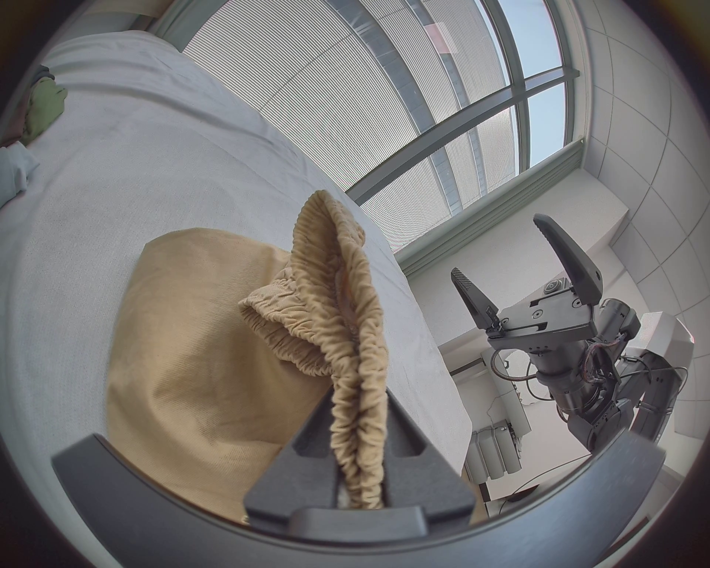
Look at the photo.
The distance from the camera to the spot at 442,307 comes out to 176 centimetres.
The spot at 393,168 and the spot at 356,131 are 34 centimetres apart.
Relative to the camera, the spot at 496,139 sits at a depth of 109 centimetres.
